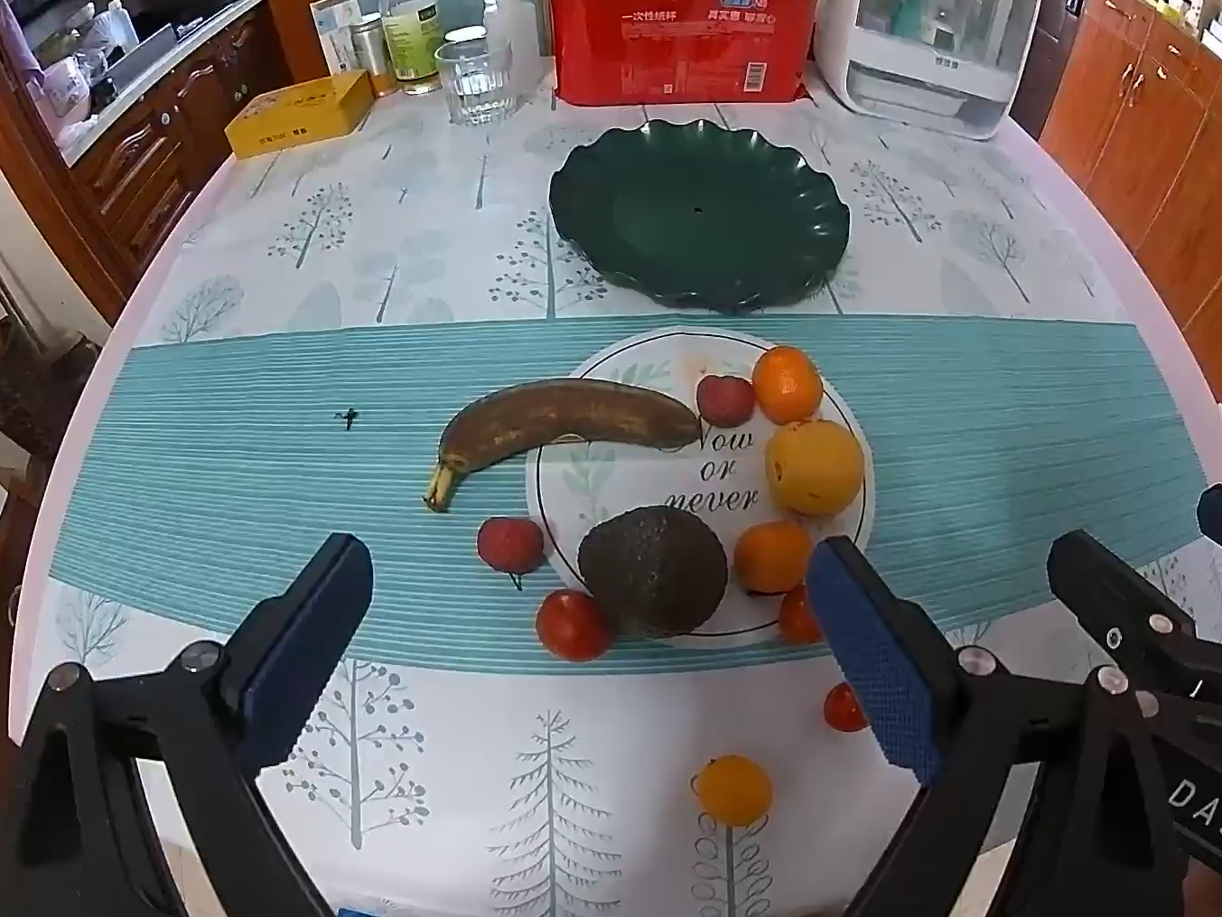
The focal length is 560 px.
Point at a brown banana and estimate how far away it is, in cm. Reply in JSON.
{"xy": [508, 422], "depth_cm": 29.9}
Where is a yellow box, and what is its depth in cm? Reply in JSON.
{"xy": [327, 107], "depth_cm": 54.3}
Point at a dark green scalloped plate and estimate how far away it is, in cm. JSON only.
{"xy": [699, 214], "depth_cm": 43.0}
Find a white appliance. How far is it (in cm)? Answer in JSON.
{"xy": [929, 2], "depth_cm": 42.3}
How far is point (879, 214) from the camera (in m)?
0.44
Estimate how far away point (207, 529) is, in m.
0.29
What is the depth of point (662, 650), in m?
0.25
